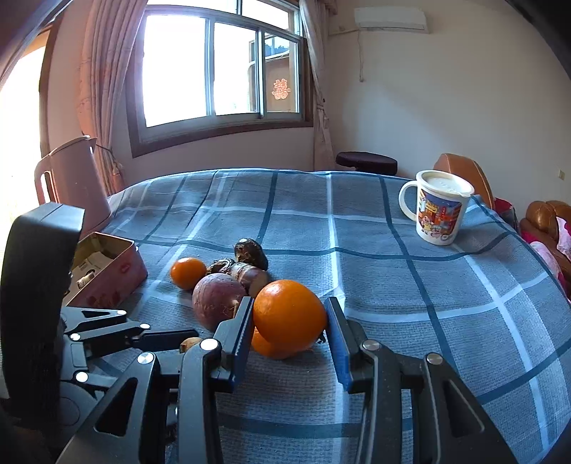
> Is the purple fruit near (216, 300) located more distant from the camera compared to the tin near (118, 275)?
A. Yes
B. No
B.
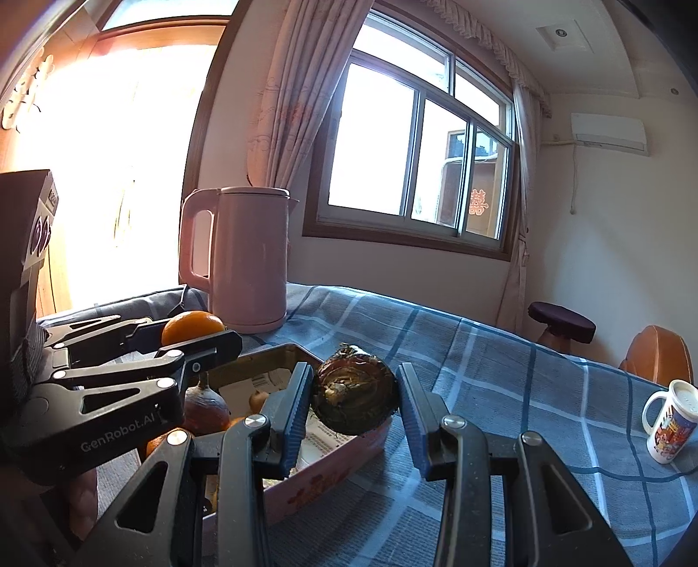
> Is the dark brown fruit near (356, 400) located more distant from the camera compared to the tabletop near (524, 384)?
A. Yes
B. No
B.
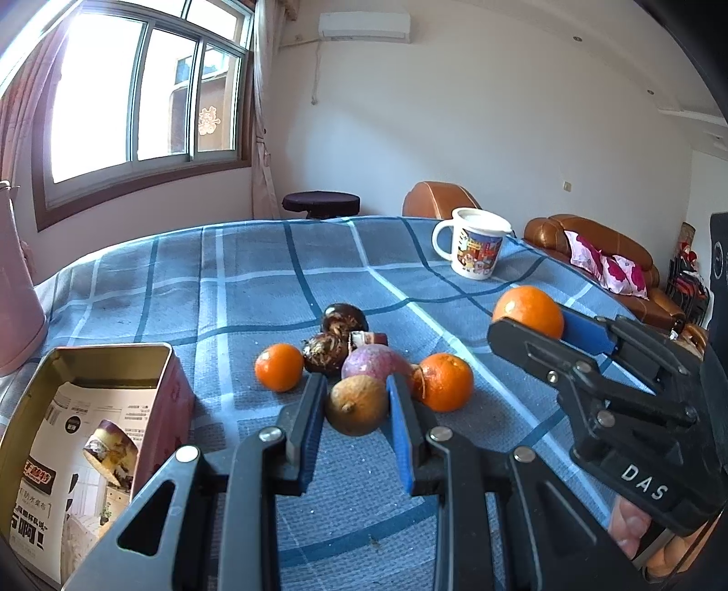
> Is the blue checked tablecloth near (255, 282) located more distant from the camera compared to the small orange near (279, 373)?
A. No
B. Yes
B.
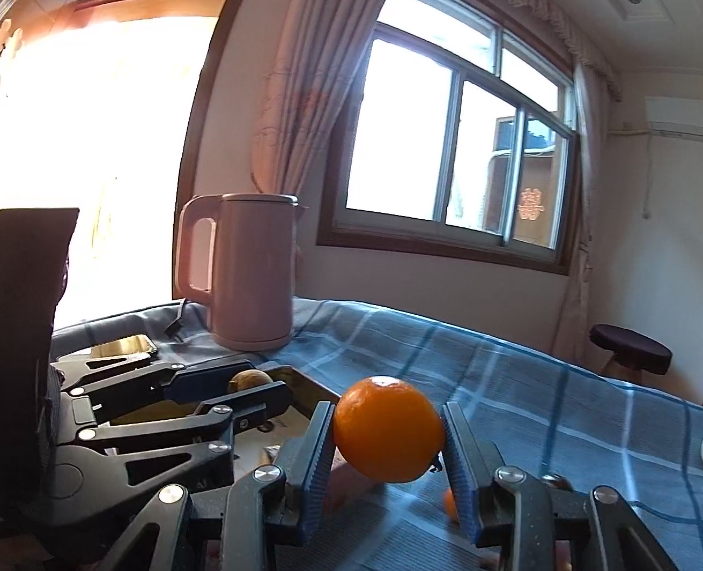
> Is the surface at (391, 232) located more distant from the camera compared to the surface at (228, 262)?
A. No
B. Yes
B.
